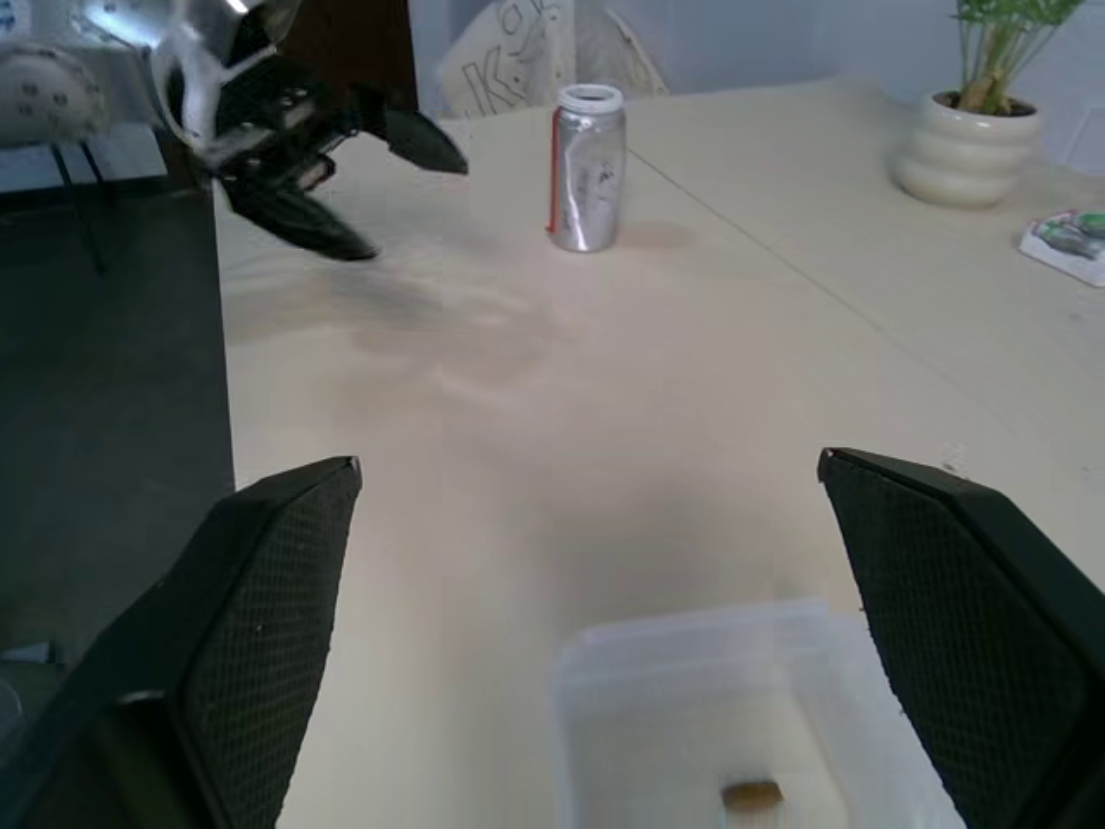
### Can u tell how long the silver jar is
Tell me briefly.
Around 11.2 cm long.

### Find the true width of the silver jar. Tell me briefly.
Roughly 5.0 cm.

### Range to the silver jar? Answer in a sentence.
Its depth is about 45.1 cm.

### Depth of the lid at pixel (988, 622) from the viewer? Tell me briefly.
6.6 cm or so.

